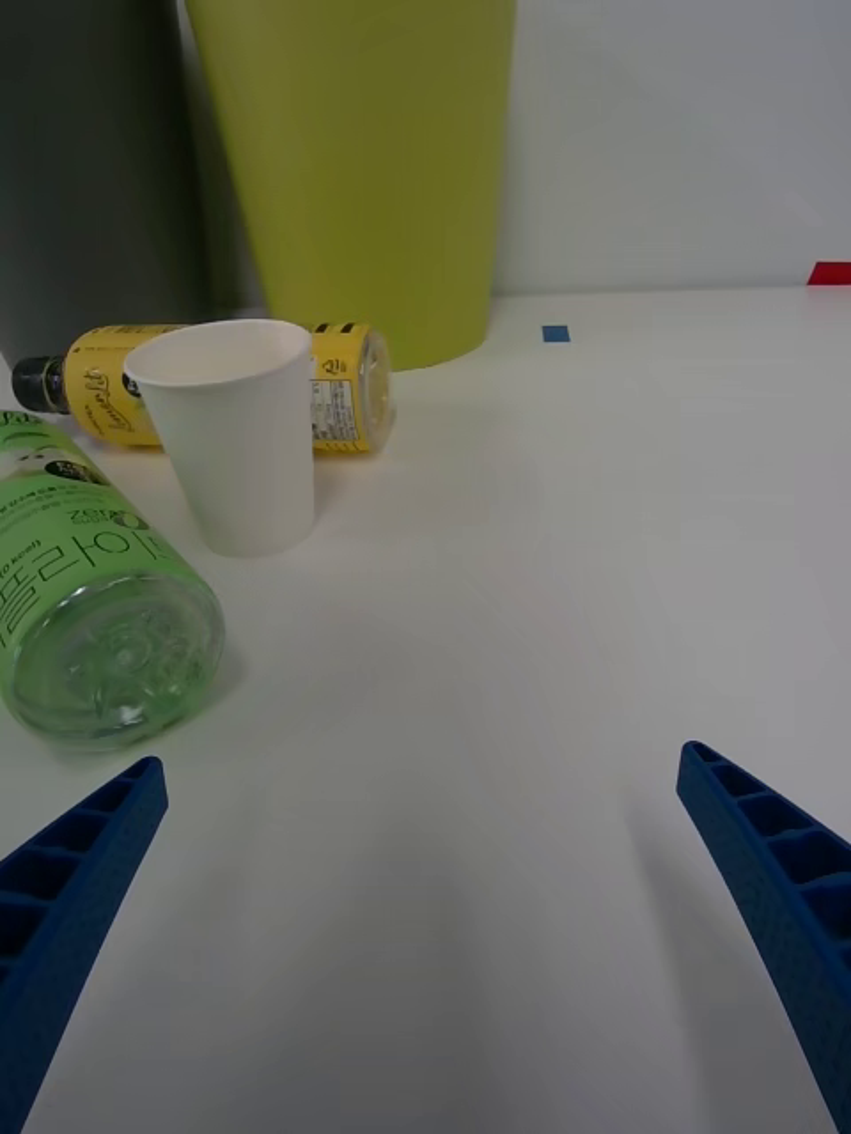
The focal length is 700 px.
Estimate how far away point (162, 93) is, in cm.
42.1
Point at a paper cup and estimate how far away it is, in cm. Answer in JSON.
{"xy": [234, 419], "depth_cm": 25.1}
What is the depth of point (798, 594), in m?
0.26
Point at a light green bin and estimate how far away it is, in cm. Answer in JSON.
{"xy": [380, 163], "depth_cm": 38.7}
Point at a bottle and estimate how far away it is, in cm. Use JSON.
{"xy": [93, 621], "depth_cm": 18.8}
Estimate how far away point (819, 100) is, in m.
0.51
